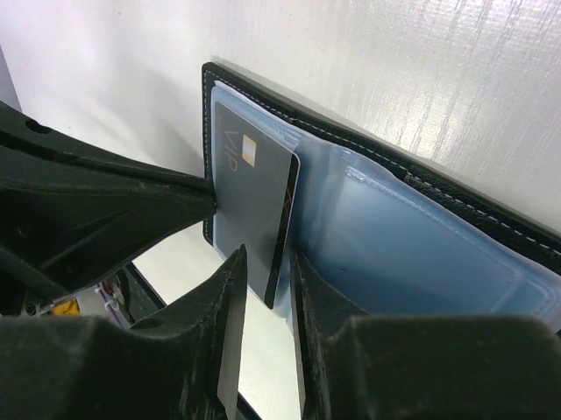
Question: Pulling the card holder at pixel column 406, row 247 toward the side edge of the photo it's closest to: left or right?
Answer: right

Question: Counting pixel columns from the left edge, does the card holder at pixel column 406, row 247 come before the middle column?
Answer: no

